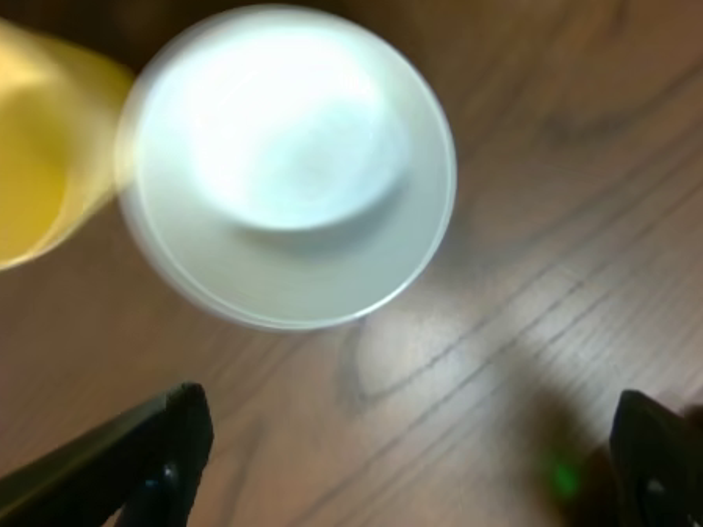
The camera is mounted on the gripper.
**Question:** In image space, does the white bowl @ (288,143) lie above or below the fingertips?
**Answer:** above

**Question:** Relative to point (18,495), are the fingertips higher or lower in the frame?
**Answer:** higher

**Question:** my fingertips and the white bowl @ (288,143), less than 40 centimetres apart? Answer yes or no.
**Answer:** yes

